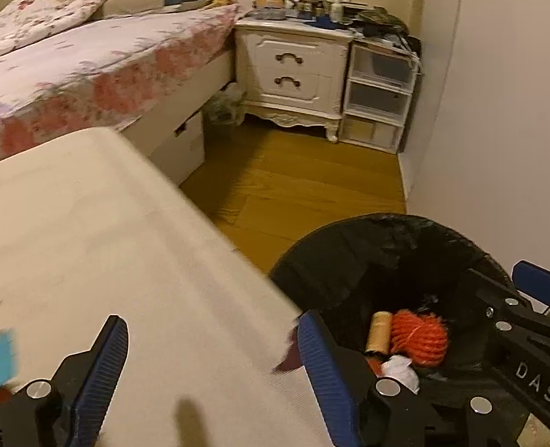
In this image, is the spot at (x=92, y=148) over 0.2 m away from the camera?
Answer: Yes.
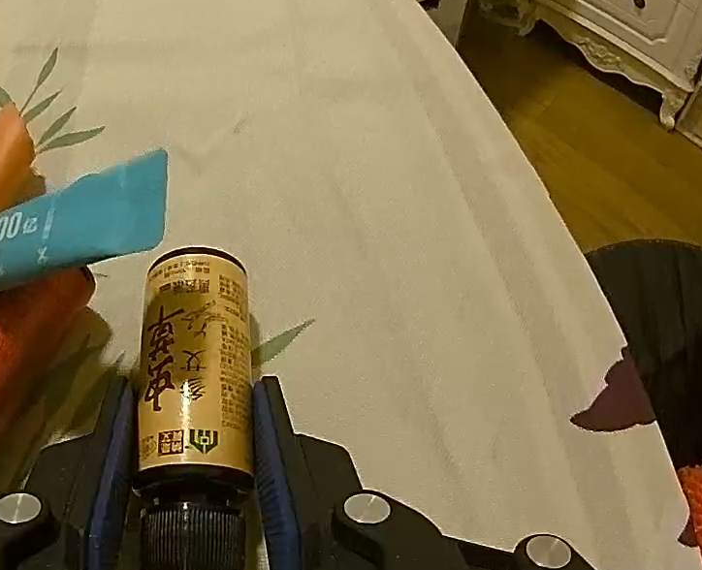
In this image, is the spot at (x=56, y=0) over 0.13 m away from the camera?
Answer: Yes.
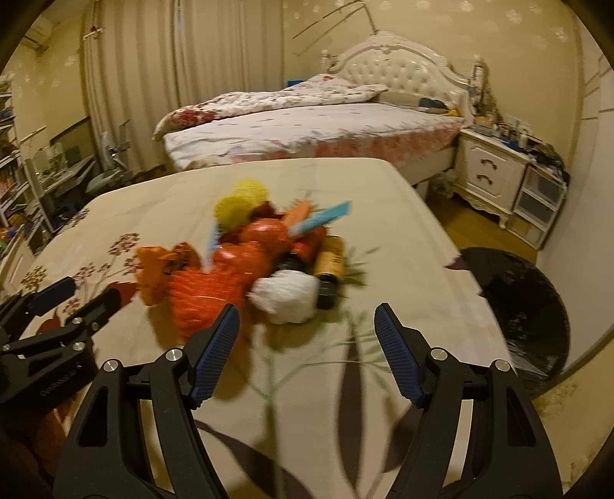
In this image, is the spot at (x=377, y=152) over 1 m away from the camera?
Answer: No.
